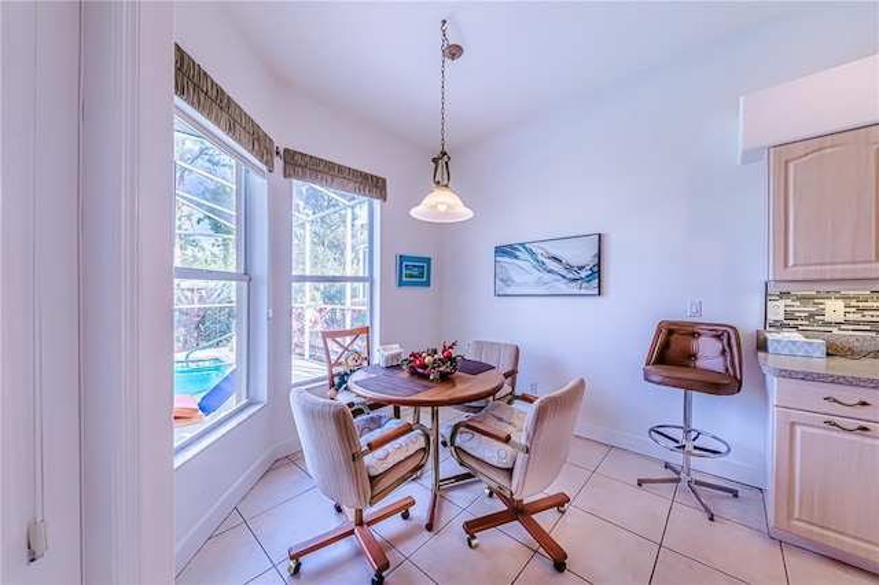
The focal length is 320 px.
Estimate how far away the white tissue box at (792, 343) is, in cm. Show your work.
Edge pixels: (766, 342), (826, 347)
Physical span: about 36.2 cm
Span in the image = sqrt((826 - 766)^2 + (347 - 342)^2) = 60 px
Distance = focal length * physical span / span in the image = 320 * 36.2 / 60 = 193.1 cm
